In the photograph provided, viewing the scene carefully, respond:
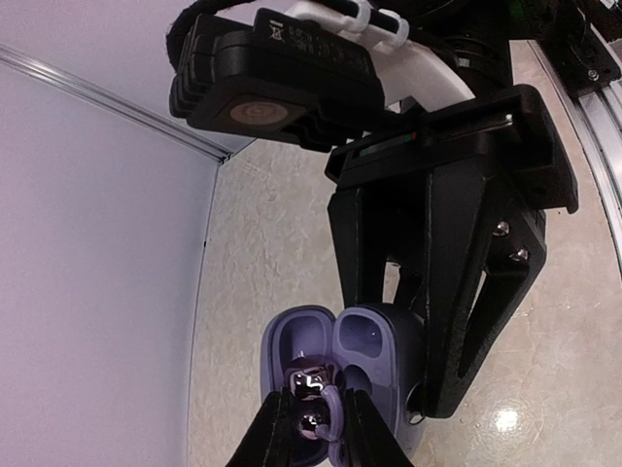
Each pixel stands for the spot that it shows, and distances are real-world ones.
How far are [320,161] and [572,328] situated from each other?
0.42 meters

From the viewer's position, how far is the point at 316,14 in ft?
0.25

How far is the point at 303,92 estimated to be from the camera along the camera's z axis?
0.247ft

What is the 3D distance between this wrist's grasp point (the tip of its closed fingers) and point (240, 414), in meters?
0.47

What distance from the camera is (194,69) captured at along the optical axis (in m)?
0.07

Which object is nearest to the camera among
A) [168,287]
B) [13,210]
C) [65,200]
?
[13,210]

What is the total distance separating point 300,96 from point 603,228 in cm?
29.1

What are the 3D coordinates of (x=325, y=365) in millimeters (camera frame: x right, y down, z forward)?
(4, 40, 100)

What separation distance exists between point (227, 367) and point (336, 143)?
1.745 feet

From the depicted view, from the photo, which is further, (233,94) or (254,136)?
(254,136)

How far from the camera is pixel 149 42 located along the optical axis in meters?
0.55

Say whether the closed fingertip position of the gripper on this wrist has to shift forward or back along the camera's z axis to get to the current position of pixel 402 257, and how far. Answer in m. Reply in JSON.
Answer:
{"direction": "forward", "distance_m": 0.039}

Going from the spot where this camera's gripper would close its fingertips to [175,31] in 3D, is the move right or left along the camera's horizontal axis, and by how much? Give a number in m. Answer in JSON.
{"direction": "left", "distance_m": 0.044}

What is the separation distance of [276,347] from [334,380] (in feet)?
0.07

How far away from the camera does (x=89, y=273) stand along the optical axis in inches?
22.66

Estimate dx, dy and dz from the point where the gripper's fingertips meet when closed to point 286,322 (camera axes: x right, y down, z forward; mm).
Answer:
(-9, -23, 11)

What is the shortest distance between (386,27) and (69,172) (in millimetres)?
730

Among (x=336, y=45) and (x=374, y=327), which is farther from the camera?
(x=374, y=327)

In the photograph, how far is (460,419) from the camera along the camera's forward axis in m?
0.26

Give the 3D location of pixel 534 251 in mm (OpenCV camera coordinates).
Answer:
(82, 6, 108)

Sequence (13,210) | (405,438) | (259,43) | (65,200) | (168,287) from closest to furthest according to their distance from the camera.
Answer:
(259,43) → (405,438) → (13,210) → (65,200) → (168,287)

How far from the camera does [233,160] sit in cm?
77.6

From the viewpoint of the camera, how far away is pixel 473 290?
0.09m

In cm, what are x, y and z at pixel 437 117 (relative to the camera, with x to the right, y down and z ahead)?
(4.4, -4.1, 11.0)

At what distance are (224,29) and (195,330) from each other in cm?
67.6

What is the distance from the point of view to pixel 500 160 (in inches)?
3.56

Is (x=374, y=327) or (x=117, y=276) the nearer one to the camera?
(x=374, y=327)
